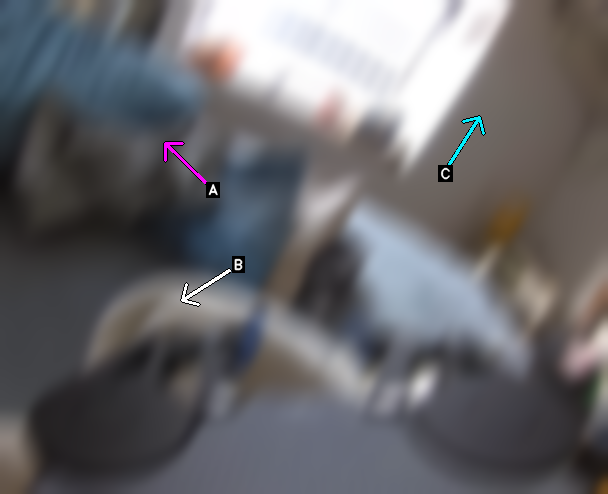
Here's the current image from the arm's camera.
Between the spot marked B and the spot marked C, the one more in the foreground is the spot marked B.
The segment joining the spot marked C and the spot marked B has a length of 180.4 cm.
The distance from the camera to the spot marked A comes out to 34.8 cm.
